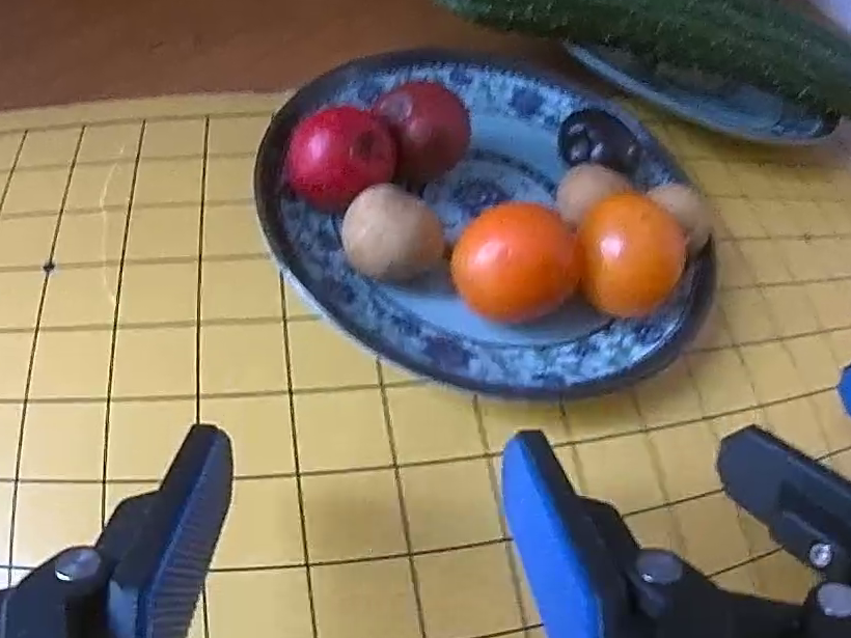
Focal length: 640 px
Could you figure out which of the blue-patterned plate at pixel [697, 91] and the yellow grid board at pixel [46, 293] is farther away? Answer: The blue-patterned plate.
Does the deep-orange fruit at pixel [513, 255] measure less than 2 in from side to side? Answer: Yes.
